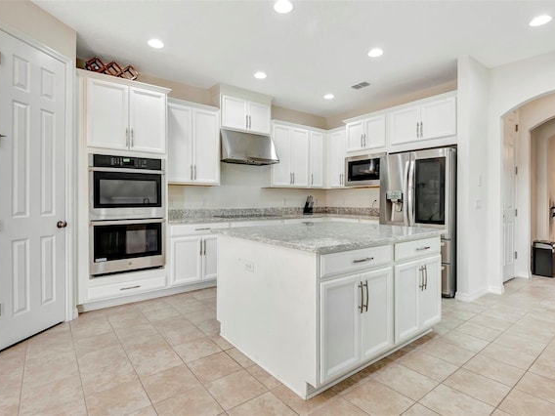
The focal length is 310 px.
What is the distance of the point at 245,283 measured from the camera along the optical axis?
2.27 metres

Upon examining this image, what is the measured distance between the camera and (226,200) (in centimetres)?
480

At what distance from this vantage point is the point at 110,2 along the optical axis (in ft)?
8.41

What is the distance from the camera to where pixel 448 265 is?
3.57 meters

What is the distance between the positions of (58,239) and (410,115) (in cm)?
425

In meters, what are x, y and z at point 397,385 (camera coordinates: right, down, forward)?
(0.74, 1.09, 1.89)

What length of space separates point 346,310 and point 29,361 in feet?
7.38

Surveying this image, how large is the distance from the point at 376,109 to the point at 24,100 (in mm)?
4658

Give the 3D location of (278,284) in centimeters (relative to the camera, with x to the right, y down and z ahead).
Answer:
(1, 48, 194)

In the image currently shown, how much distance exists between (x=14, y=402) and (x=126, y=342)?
31.4 inches

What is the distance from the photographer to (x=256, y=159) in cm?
449

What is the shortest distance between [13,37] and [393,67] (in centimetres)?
373

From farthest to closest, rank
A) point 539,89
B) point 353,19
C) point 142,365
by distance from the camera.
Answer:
point 539,89, point 353,19, point 142,365

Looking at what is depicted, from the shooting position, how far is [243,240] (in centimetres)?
228

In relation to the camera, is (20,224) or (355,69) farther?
(355,69)

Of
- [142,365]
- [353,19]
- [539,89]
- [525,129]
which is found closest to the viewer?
[142,365]

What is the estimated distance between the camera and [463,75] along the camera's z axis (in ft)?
11.3

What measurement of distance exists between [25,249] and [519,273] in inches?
237

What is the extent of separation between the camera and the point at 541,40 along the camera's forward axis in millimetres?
3025

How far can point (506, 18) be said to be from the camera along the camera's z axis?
267 cm

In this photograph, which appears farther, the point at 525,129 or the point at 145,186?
the point at 525,129

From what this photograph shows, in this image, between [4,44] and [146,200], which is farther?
[146,200]

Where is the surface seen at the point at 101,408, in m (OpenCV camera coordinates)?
(-0.96, 1.09, 1.69)
